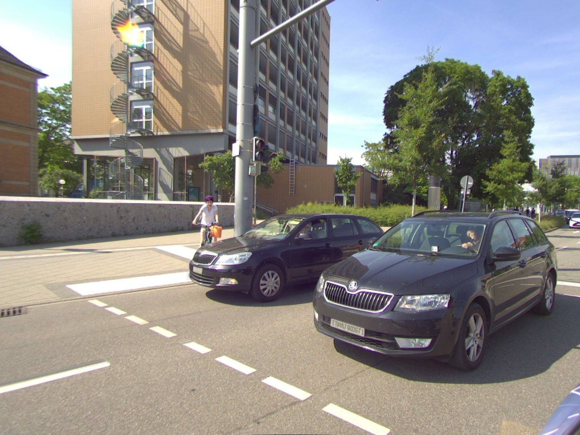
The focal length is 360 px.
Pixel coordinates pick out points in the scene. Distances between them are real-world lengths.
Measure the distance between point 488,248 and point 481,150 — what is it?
137ft

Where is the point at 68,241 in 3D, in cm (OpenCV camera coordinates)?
(-736, 78, 1207)

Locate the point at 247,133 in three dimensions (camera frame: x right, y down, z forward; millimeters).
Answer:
(-1050, -1991, 8818)

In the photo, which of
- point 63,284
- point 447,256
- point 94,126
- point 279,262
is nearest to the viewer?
point 447,256

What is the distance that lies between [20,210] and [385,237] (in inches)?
447

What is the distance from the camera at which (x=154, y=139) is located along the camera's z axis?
35092 millimetres

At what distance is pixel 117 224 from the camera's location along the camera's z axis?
14124 mm

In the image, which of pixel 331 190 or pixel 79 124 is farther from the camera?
pixel 79 124

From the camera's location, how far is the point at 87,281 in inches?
284

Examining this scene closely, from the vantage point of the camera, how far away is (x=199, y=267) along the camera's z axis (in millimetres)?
6252

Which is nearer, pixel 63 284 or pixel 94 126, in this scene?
pixel 63 284

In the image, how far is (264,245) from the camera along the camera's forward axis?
6.04 m

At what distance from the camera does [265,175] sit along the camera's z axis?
3049 centimetres

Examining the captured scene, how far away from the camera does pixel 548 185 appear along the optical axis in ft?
98.3

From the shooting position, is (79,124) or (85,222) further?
(79,124)

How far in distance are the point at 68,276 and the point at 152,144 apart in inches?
1184

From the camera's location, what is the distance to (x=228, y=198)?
36.6 m

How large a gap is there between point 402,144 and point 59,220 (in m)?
12.2

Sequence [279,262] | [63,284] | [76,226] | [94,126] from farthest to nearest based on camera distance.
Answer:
[94,126], [76,226], [63,284], [279,262]

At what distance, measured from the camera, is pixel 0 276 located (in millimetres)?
7287

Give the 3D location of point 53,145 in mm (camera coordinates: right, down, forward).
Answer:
(-34973, -10211, 53653)

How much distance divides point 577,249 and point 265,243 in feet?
44.9

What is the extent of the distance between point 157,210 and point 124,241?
3.50 m
